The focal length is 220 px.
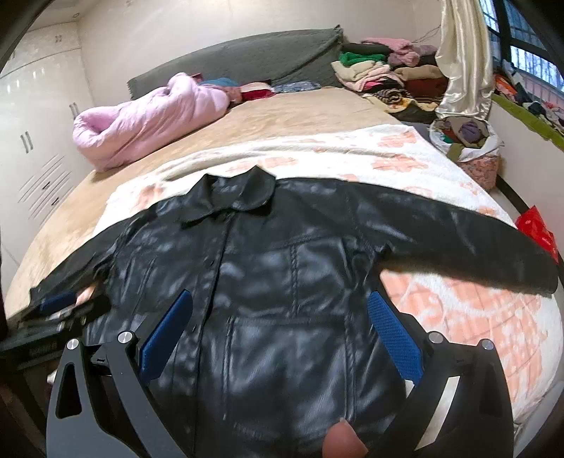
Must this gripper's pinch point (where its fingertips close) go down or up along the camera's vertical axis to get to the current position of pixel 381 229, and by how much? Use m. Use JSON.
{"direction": "up", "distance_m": 0.039}

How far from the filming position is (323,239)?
28.6 centimetres

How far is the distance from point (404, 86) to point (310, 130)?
1.136 metres

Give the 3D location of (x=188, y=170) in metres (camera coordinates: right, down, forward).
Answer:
(-0.256, -0.170, 0.545)

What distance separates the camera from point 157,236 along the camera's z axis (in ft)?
1.109

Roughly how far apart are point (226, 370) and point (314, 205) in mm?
266

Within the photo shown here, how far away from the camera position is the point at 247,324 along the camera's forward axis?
0.737ft

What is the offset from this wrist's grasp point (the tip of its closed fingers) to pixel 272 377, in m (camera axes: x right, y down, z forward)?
(-0.009, 0.105, 0.047)

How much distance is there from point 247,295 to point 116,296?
0.229 metres

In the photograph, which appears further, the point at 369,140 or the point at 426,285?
the point at 369,140

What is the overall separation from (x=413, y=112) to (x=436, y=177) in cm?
121.5

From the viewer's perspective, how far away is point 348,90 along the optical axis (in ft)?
4.570

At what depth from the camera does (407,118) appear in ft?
3.904

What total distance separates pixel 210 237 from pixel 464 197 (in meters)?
0.495

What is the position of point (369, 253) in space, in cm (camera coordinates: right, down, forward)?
(11.0, 2.7, 25.0)

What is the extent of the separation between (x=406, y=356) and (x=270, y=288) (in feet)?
0.666

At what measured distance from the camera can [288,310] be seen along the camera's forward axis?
9.18 inches

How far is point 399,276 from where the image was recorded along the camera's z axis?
0.241m

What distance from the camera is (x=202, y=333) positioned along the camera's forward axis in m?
0.217

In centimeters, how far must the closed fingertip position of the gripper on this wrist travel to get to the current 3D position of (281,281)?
13.5

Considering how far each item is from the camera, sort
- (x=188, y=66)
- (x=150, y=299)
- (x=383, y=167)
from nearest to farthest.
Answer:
(x=150, y=299)
(x=383, y=167)
(x=188, y=66)

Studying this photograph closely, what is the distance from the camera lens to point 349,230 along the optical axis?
0.927ft

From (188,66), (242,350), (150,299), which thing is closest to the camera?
(242,350)

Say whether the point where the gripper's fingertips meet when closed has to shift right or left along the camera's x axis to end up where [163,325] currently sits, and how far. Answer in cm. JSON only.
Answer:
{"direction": "left", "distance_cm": 5.1}

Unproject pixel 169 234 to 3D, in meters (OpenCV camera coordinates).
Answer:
(-0.192, 0.005, 0.339)

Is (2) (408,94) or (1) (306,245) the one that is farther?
(2) (408,94)

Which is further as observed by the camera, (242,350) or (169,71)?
(169,71)
